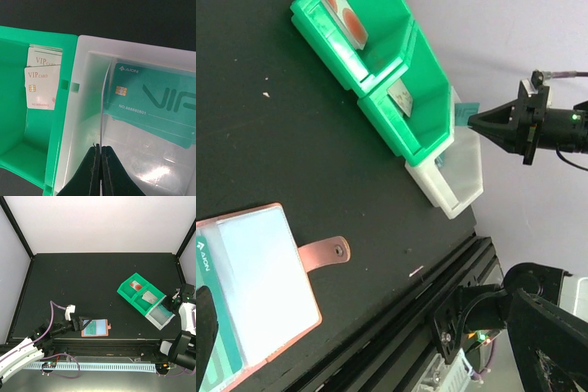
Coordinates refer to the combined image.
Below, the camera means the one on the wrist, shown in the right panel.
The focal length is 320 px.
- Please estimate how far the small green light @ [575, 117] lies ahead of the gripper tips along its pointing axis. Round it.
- 35 centimetres.
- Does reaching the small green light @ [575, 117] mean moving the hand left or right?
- Right.
